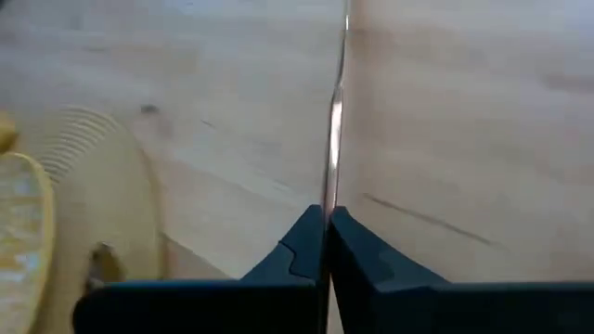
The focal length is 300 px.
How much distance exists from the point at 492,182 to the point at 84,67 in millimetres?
365

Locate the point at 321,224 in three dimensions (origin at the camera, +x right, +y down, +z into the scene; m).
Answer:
(0.007, 0.017, 0.088)

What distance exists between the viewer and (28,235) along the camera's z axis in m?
0.223

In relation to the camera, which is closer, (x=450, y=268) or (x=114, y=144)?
(x=450, y=268)

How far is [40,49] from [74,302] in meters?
0.343

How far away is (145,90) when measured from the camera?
24.8 centimetres

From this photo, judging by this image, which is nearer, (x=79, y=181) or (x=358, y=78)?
(x=358, y=78)

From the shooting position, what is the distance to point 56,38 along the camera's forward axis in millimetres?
359

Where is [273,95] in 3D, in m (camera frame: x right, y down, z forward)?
(-0.015, -0.047, 0.193)

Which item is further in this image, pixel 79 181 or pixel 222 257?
pixel 79 181

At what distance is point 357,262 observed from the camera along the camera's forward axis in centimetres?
6.7

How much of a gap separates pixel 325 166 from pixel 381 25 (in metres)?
0.094

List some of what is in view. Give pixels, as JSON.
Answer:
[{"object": "knife", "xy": [327, 206]}]

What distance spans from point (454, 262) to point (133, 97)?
259 mm

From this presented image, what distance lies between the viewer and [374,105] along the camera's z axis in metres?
0.162

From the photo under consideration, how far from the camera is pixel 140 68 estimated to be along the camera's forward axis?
26.3cm

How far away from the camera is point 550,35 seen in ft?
0.460

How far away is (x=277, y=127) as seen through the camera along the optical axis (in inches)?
7.19
